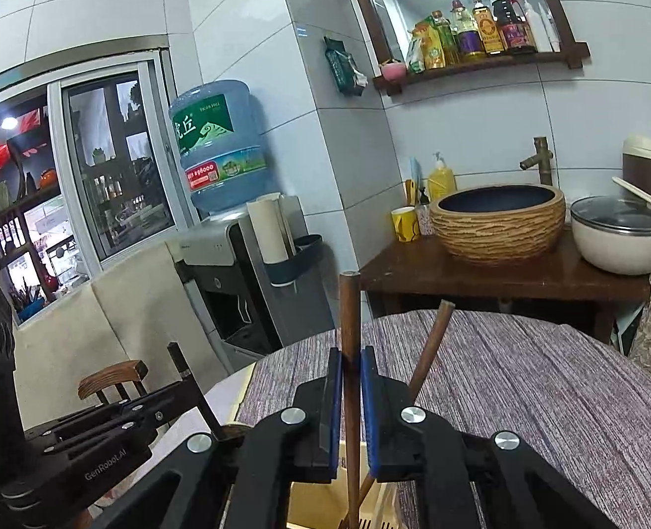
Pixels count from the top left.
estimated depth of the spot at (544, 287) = 517 mm
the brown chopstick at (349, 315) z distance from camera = 118 mm
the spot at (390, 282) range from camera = 774 mm
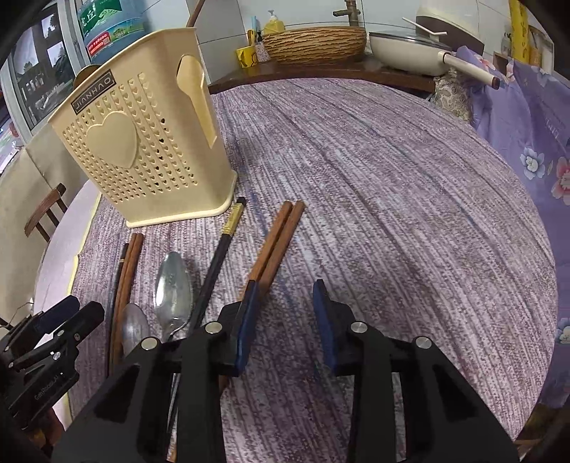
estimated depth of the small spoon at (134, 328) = 114 mm
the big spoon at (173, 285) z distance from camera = 126 mm
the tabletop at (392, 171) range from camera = 186 mm
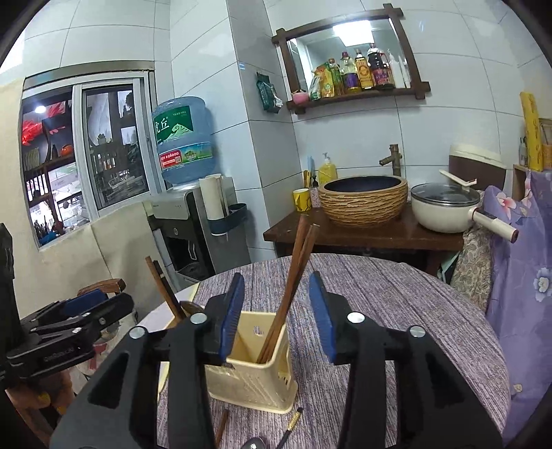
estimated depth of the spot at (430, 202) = 526 mm
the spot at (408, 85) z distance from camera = 667 mm
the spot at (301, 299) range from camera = 447 mm
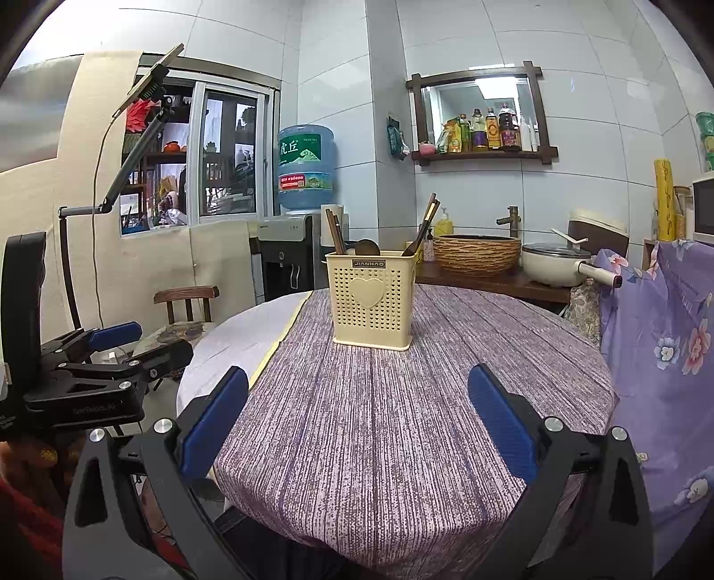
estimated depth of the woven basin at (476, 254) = 909 mm
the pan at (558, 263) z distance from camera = 702 mm
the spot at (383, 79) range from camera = 1066 mm
